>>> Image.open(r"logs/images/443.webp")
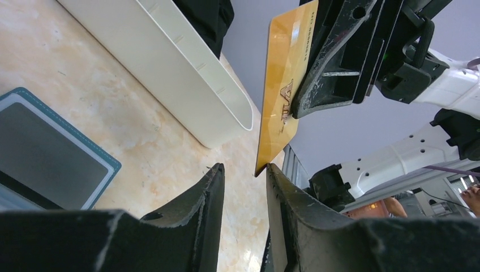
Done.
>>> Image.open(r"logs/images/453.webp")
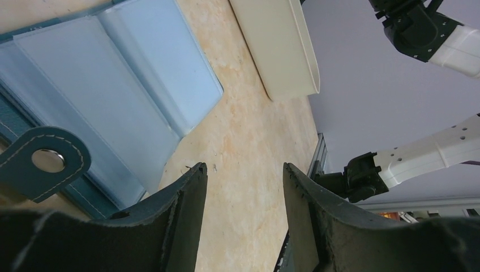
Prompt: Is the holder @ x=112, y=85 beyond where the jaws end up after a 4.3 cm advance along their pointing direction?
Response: no

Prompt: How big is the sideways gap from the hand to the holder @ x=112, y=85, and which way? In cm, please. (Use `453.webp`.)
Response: 7.5 cm to the left

